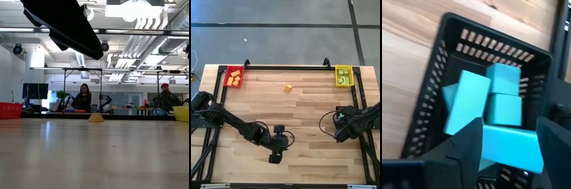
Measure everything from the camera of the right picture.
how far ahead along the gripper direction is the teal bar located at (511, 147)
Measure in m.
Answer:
0.018 m
